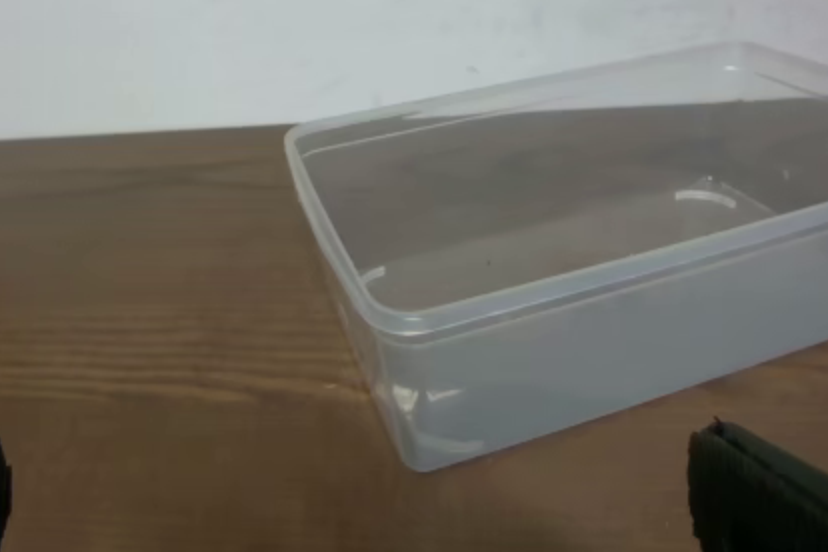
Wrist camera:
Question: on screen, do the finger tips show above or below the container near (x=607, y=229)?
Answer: In the photo, the finger tips are below the container near (x=607, y=229).

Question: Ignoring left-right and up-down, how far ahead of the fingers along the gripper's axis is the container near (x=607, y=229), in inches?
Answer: Still 12.4 in.

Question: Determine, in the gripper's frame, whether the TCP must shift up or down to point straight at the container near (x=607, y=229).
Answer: You'd move down.

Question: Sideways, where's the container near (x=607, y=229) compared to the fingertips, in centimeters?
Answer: Best guess: 15.4 cm to the right.

